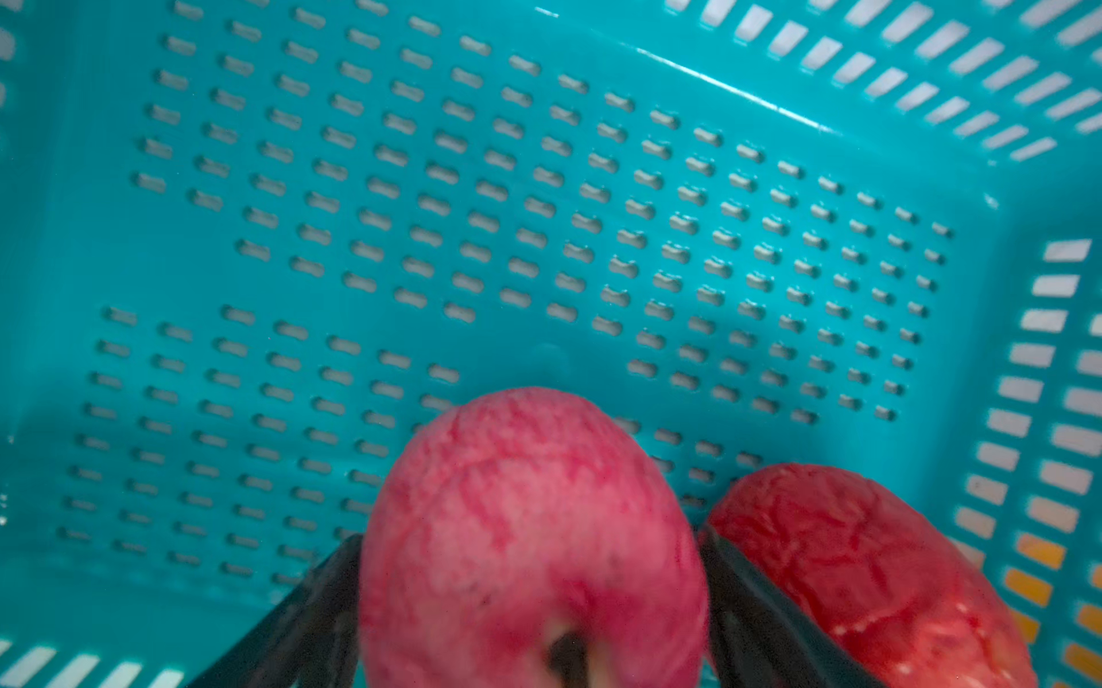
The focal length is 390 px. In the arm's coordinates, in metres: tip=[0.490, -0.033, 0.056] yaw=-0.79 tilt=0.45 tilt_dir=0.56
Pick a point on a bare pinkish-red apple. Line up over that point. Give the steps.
Bare pinkish-red apple: pixel (530, 507)
Where the gripper would land: (532, 501)
Error right in the image: about -0.005 m
Error up in the image: about 0.028 m
Image right, in the arm's axes = (cos(yaw), sin(yaw)) = (cos(-0.79), sin(-0.79)) = (0.704, -0.710)
Image up, in the arm's axes = (-sin(yaw), cos(yaw)) = (0.710, 0.704)
Move = error right * image right + error up * image up = -0.005 * (0.704, -0.710) + 0.028 * (0.710, 0.704) = (0.016, 0.023) m
New position = tip + move = (0.490, -0.033) + (0.016, 0.023) = (0.506, -0.010) m
Length of the move = sqrt(0.016^2 + 0.023^2) = 0.028 m
Lined up to begin with (within 0.02 m)? 0.028 >= 0.02, so no
